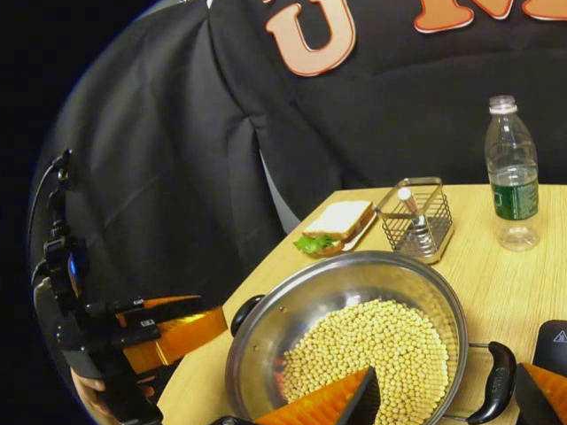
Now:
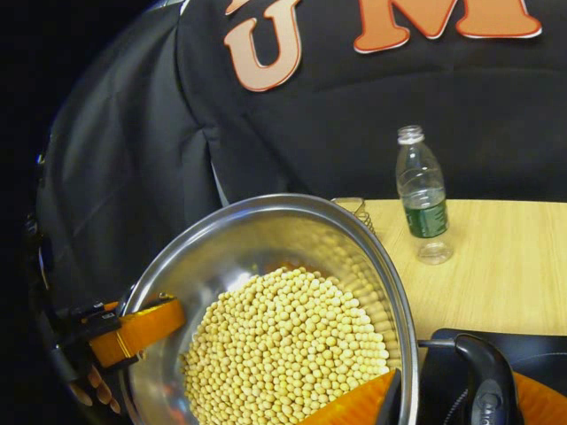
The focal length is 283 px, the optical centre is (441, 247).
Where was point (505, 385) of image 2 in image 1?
on the gripper
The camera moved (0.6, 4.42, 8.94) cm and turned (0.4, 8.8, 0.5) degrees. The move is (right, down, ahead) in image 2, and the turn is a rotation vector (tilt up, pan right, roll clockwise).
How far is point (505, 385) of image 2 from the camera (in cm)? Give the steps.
In image 1: it moves with the camera, so can't triangulate
Depth ≈ 10.8 cm
